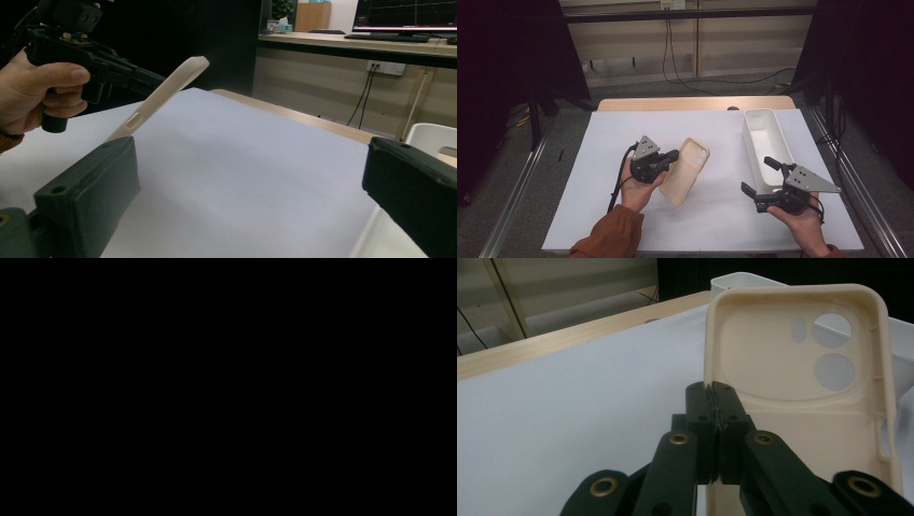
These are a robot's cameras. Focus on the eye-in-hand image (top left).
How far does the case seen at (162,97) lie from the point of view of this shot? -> Around 7.3 in
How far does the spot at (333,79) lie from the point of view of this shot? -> Around 57.1 in
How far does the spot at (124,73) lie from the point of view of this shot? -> Around 9.5 in
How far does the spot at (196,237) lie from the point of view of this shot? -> Around 9.5 in
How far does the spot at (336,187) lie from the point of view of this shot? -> Around 12.1 in
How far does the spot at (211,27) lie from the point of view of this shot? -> Around 59.9 in
